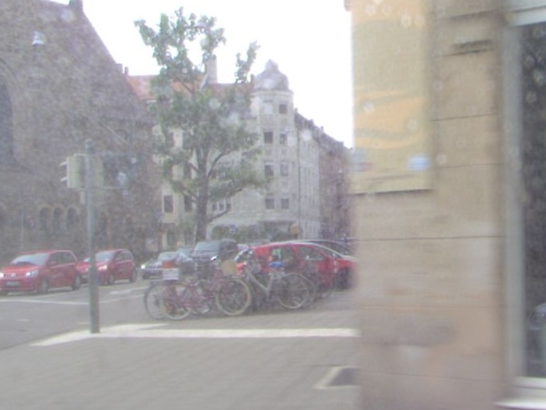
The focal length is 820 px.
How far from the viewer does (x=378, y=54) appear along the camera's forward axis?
15.9ft

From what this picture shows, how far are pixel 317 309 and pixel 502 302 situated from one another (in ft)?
39.5

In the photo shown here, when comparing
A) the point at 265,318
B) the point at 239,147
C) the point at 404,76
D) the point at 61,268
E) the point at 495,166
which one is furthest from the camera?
the point at 239,147

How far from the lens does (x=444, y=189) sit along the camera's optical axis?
459cm

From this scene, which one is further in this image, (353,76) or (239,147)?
(239,147)

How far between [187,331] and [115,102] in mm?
53378

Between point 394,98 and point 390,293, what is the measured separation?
1.09 meters

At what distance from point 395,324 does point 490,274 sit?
67 cm

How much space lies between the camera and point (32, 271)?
29.0 m

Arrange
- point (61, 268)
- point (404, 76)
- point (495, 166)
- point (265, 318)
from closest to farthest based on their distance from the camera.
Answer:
point (495, 166)
point (404, 76)
point (265, 318)
point (61, 268)

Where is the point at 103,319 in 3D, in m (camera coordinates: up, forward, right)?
(-2.36, 18.12, -3.57)

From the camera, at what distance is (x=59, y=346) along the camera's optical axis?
13.0 metres

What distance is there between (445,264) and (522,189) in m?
0.61

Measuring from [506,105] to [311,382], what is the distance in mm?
3862

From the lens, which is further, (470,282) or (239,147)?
(239,147)

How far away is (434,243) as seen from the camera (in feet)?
15.1

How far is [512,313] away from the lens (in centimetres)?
449

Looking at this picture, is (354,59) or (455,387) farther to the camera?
(354,59)

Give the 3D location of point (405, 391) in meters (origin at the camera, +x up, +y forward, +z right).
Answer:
(-1.04, 4.69, 0.78)

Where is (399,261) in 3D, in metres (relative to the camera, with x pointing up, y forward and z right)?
(-0.31, 4.73, 0.75)

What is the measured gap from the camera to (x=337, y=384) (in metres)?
7.40

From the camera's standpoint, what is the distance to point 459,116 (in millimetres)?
4534

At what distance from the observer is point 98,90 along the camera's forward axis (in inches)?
2560
